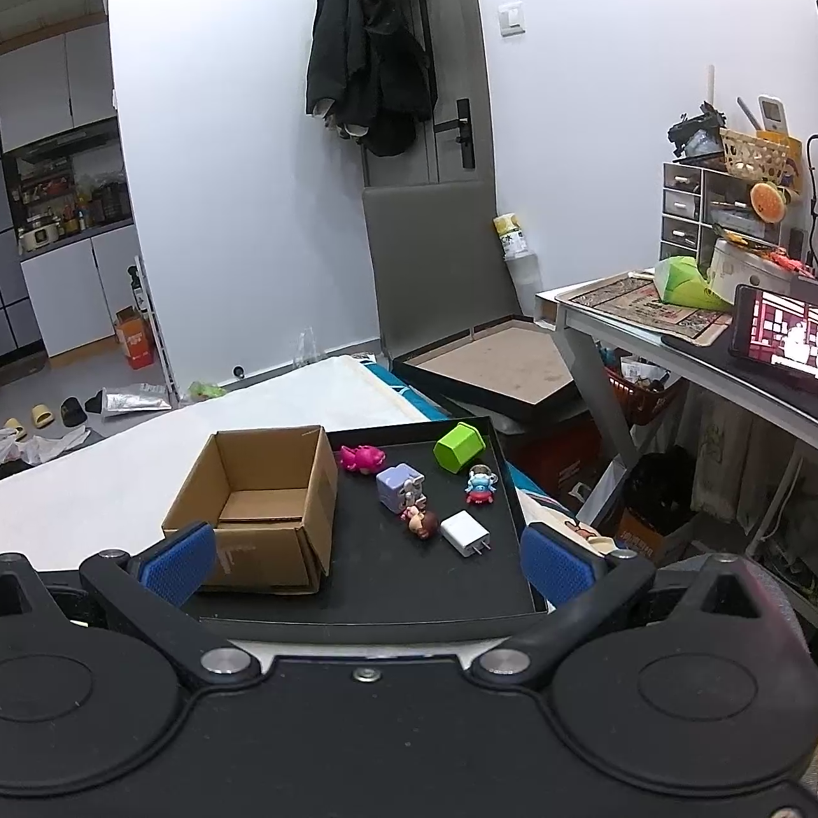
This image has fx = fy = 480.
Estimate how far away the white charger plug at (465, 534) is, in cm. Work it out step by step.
Physical size: about 5.6 cm
Edges: (448, 517), (483, 551)
Apparent size = sqrt((483 - 448)^2 + (551 - 517)^2) = 49 px
Distance from the camera = focal length * physical size / apparent size = 480 * 5.6 / 49 = 54.9 cm
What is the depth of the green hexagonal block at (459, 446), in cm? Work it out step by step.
Physical size: about 6.9 cm
Edges: (438, 465), (477, 431)
Apparent size = sqrt((477 - 438)^2 + (465 - 431)^2) = 52 px
Distance from the camera = focal length * physical size / apparent size = 480 * 6.9 / 52 = 63.7 cm
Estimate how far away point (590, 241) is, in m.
0.950
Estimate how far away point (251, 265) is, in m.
1.741
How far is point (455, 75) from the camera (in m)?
1.109
